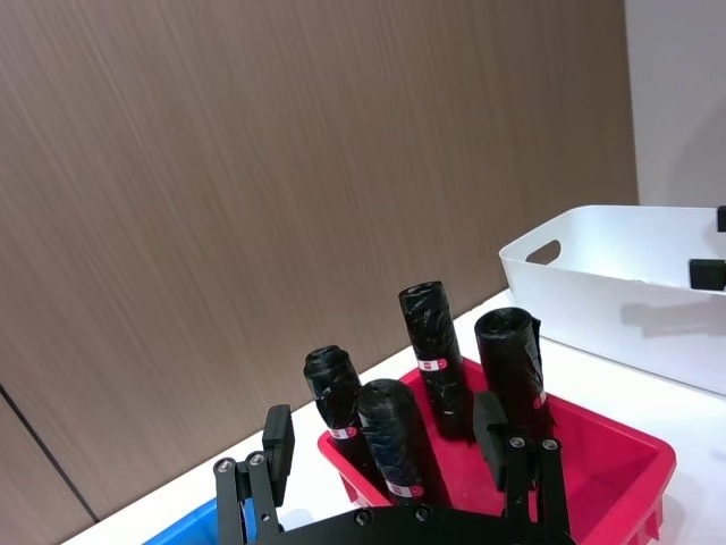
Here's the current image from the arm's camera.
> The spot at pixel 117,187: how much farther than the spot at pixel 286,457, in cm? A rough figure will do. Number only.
29
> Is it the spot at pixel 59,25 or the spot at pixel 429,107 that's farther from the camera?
spot at pixel 429,107
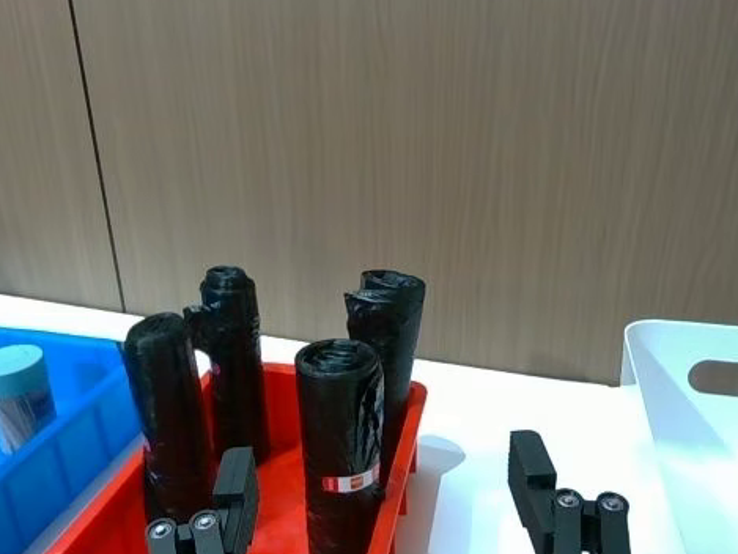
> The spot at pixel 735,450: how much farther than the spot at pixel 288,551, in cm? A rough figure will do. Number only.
7
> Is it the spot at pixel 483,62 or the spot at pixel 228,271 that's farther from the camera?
spot at pixel 483,62
